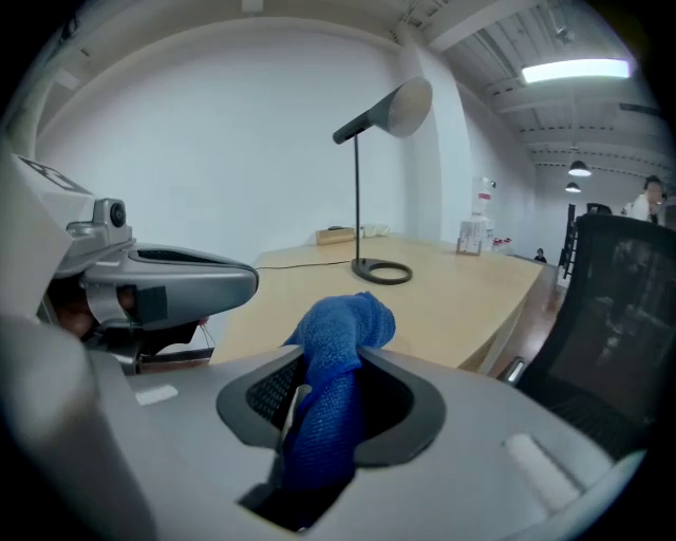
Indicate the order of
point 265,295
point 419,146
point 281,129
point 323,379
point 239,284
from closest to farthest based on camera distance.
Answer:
point 323,379
point 239,284
point 265,295
point 281,129
point 419,146

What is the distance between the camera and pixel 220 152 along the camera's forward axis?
0.741 m

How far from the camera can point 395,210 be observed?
4.154 feet

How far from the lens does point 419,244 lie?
2.645ft

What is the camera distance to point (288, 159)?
895 mm

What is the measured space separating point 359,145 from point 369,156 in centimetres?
11.5

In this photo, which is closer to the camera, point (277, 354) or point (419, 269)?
point (277, 354)

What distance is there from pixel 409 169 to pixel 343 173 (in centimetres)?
65.2

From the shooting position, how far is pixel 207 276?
75 millimetres

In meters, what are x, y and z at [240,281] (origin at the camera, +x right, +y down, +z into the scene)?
(-0.061, 0.008, 0.094)

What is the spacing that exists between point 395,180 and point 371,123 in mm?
1027

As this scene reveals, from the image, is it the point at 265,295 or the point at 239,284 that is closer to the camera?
the point at 239,284

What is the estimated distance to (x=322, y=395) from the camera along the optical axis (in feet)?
0.227

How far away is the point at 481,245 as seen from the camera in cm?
53.0

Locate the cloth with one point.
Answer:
(336, 364)

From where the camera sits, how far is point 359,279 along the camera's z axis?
0.469 m

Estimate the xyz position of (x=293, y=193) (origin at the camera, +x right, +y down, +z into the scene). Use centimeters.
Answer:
(-27.4, -49.8, 97.2)

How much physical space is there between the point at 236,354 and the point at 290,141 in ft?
3.879
